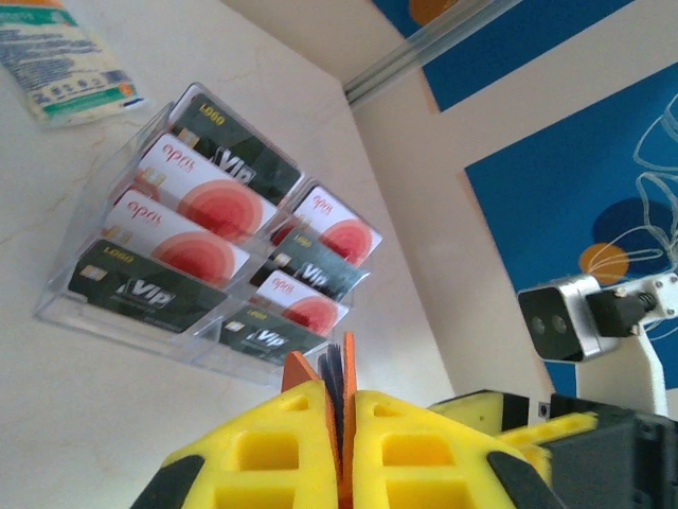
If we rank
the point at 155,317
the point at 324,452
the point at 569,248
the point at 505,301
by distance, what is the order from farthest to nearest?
the point at 505,301 > the point at 569,248 > the point at 155,317 > the point at 324,452

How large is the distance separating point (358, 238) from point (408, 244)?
0.442 m

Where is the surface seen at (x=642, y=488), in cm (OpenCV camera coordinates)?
(11.7, 9.1, 16.0)

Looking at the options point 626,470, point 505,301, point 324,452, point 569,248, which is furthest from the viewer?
point 505,301

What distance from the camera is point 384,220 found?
67.7cm

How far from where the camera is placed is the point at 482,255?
0.702 metres

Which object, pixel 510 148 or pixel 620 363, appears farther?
pixel 510 148

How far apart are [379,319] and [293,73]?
0.376 meters

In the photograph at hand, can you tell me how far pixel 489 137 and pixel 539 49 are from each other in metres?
0.152

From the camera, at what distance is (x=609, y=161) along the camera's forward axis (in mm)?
612

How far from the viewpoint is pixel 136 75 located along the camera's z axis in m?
0.353

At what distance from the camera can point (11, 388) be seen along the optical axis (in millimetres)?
205

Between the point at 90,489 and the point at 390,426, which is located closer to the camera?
the point at 390,426

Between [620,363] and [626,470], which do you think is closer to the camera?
[626,470]

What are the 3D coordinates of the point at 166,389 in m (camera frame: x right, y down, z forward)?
(-0.113, 0.089, 0.270)

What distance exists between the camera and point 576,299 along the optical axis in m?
0.205

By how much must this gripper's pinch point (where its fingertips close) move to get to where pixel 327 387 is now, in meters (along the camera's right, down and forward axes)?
(-0.004, -0.003, 0.005)

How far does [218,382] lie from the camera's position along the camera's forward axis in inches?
12.00

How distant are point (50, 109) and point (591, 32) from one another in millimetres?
714

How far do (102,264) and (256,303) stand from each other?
107mm

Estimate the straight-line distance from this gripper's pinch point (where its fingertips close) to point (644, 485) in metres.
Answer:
0.144

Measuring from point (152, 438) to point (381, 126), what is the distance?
26.84 inches

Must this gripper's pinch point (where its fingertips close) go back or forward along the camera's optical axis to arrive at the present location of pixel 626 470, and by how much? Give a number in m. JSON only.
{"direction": "forward", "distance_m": 0.059}

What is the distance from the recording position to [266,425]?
7.3 cm

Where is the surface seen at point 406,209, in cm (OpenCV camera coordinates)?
(12.3, -8.2, 77.1)

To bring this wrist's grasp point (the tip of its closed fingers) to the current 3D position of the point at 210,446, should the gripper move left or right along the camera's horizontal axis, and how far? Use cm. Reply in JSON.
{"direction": "left", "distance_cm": 2.2}

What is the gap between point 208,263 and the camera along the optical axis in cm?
26.5
